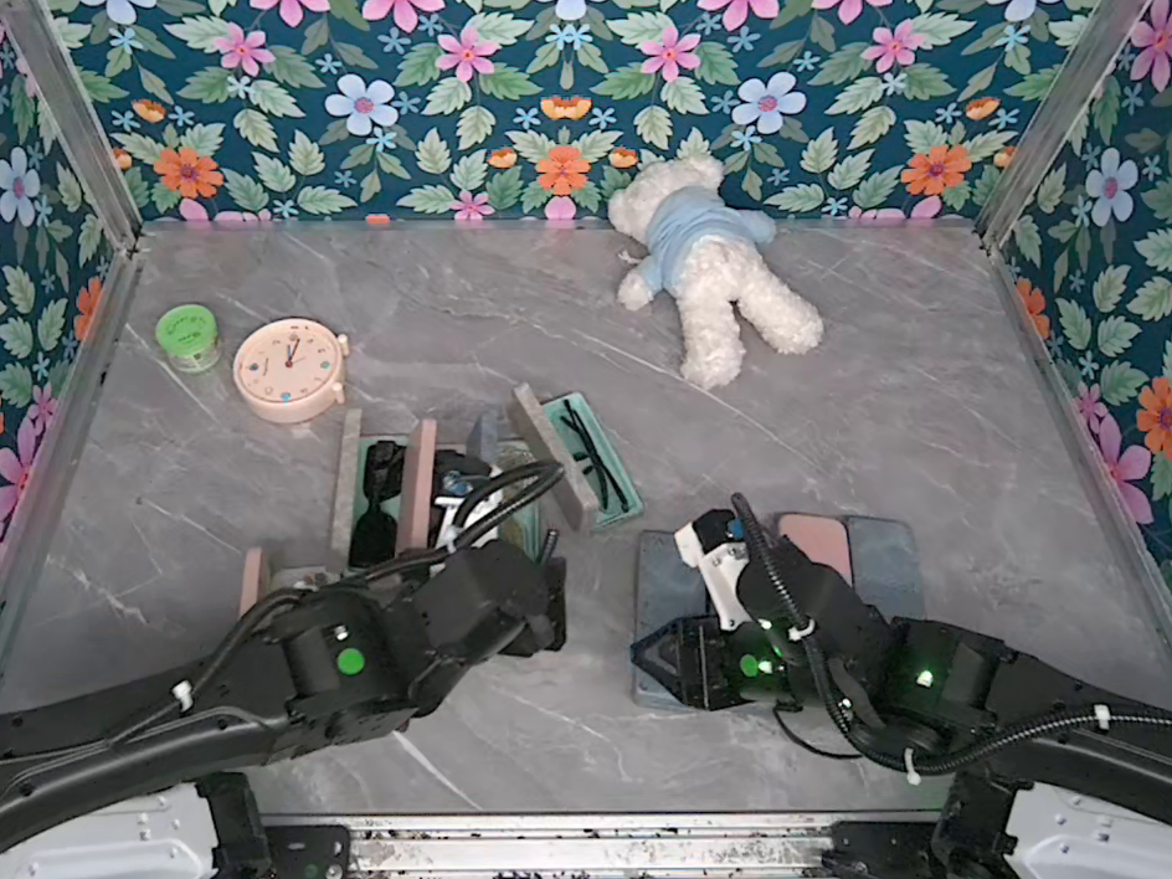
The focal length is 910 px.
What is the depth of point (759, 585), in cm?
62.3
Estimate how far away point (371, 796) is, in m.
0.792
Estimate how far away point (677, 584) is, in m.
0.881
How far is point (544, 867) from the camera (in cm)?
76.5
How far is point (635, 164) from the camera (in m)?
1.189
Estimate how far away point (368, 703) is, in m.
0.525
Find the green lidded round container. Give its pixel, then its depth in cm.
(188, 334), 105.1 cm
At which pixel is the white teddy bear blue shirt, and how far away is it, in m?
(692, 238), 1.082 m
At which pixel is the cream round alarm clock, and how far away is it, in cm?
(288, 369), 104.7 cm
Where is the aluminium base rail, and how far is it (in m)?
(487, 878), 0.763 m
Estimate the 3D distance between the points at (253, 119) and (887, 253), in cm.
83.4
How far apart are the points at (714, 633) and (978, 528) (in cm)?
42.3
